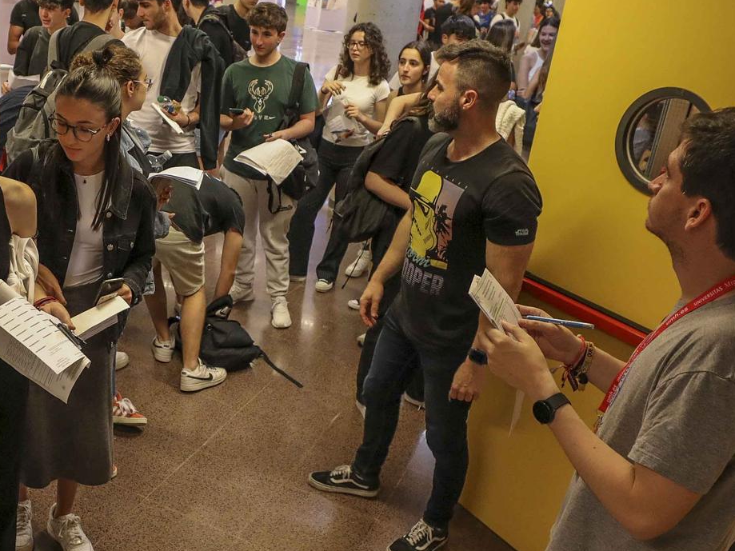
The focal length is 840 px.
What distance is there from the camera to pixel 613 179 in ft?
9.97

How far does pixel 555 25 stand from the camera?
1497 centimetres

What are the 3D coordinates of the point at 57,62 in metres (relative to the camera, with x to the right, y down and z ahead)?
(-1.81, -1.23, 4.82)

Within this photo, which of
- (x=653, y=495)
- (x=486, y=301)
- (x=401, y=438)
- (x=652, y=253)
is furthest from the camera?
(x=401, y=438)

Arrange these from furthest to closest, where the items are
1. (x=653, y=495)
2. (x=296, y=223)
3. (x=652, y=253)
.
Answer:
(x=296, y=223) → (x=652, y=253) → (x=653, y=495)

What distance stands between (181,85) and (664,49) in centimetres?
312

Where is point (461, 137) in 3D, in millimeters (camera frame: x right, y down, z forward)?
(316, -472, 3013)

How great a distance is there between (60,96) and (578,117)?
179 centimetres

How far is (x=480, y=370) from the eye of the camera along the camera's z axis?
2867 millimetres

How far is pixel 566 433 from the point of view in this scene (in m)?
1.67

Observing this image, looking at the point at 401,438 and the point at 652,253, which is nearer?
the point at 652,253

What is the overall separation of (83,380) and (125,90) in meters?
1.37

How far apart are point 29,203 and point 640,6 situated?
2.04 meters

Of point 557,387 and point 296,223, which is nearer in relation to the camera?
point 557,387

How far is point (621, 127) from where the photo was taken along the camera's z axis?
300 cm

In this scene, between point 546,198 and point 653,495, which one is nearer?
point 653,495

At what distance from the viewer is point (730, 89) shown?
2.70 meters

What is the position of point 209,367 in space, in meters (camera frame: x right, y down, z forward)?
(-0.89, 0.52, 4.63)

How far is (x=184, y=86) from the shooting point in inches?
204

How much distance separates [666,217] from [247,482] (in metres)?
2.50

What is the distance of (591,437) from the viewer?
1.63m

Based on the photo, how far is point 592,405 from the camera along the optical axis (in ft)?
10.2

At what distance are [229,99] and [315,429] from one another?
2219 millimetres
